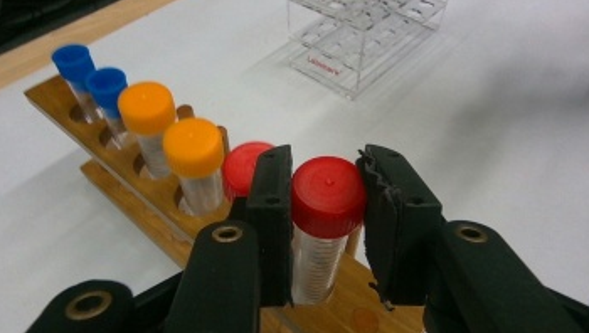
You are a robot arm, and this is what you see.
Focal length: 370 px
Is point <441, 14> located more distant from the camera compared to point <27, 190>? Yes or no?
Answer: yes
Give me the direct distance from point <27, 190> to point <384, 71>.
Answer: roughly 31.8 centimeters
Report the depth value at point <406, 142>.
Answer: 29.6 centimeters, roughly.
